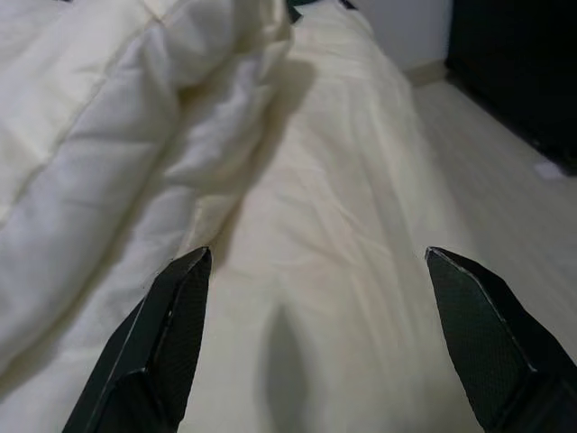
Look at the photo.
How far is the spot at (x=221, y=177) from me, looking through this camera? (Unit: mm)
About 198 mm.

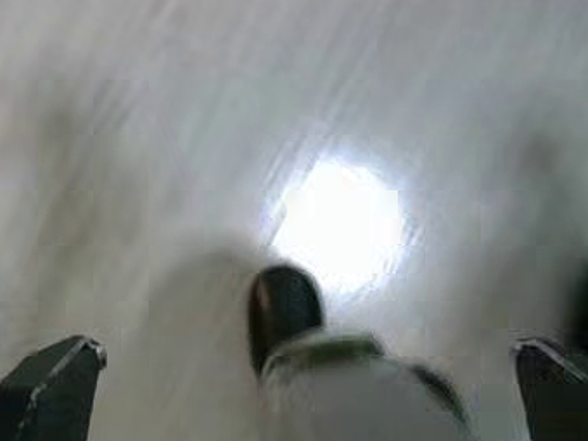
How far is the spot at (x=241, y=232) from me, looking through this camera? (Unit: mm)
About 606 mm.

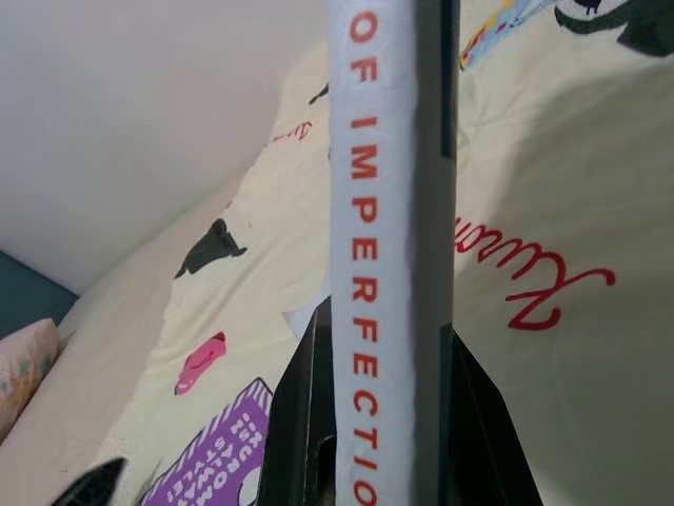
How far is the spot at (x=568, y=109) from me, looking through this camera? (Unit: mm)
About 255 mm.

